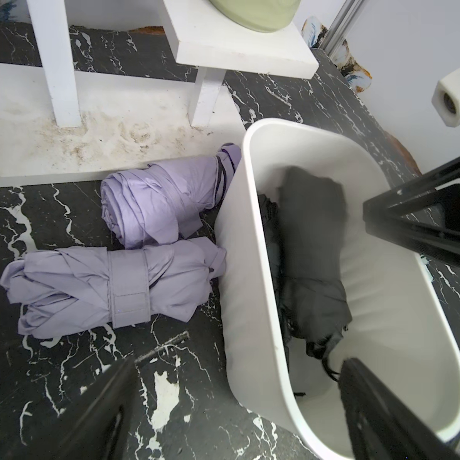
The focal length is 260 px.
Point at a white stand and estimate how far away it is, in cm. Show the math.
Pixel: (61, 78)
Opposite edges: (42, 65), (72, 60)
Apparent size = sqrt((72 - 42)^2 + (65 - 60)^2) = 30 px
Actual size: about 2.6 cm
Depth = focal length * actual size / apparent size = 260 * 2.6 / 30 = 22.5 cm
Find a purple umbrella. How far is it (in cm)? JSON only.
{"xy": [82, 288], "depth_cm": 19.4}
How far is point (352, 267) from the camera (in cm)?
29.4
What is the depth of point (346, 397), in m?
0.088
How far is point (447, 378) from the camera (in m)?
0.202
